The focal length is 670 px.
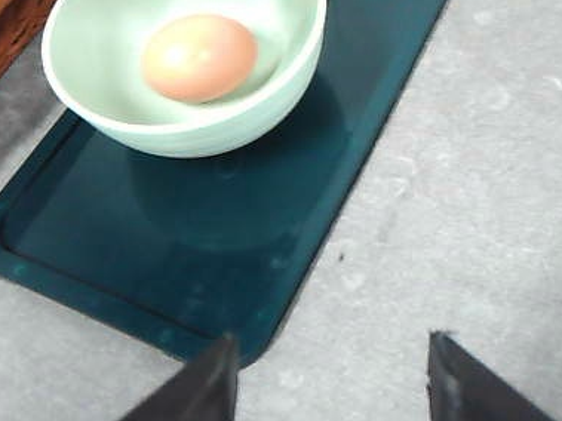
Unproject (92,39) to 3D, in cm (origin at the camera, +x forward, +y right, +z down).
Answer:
(34.1, -9.3, -8.5)

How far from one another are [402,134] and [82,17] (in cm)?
16.9

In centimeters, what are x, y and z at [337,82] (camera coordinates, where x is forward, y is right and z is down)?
(35.7, 3.0, -6.9)

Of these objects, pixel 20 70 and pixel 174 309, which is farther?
pixel 20 70

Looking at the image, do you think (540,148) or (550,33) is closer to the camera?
(540,148)

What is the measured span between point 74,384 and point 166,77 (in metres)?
0.149

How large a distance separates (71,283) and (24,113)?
12.1 cm

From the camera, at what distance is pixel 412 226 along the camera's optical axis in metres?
0.311

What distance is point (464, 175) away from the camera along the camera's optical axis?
1.047 ft

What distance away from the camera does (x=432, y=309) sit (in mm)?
290

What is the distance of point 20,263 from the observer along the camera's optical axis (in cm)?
33.2

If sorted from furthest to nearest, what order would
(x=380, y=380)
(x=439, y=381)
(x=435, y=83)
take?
(x=435, y=83) → (x=380, y=380) → (x=439, y=381)

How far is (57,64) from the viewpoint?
1.021 feet

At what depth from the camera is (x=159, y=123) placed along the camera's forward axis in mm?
349

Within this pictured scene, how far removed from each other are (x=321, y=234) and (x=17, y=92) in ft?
0.678

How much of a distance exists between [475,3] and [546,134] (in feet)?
0.314

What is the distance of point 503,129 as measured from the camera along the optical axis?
327mm

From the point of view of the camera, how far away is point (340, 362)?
0.941ft

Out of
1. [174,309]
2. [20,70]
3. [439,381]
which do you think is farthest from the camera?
[20,70]

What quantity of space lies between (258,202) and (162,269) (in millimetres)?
55

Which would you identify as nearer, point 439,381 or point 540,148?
point 439,381

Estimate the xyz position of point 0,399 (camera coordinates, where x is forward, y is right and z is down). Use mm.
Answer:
(307, -122, 83)

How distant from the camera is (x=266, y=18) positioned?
0.353 metres
